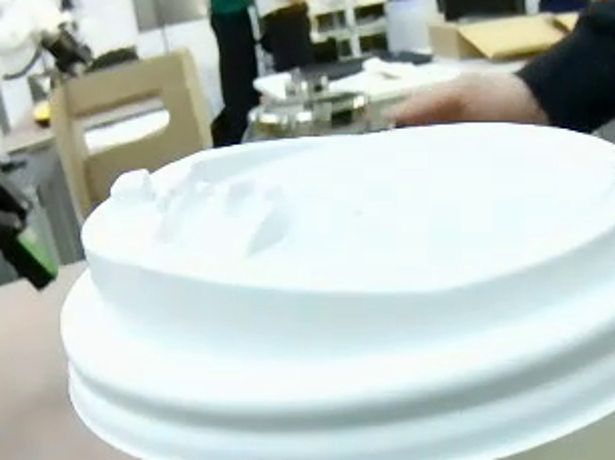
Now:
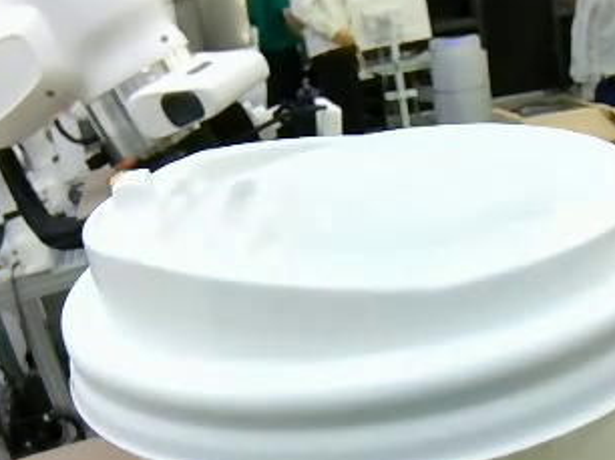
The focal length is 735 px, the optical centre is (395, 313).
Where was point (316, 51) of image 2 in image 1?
[266, 10]
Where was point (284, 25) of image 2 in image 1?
out of view
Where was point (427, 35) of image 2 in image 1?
out of view
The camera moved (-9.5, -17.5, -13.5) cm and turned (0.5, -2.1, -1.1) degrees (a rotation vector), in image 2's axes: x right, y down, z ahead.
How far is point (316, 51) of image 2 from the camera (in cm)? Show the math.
Same point in image 1: (266, 10)
Lens distortion: too large to triangulate
Depth ~ 408.0 cm
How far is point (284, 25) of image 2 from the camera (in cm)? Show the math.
Same point in image 1: out of view, so can't triangulate
Depth ~ 429.2 cm
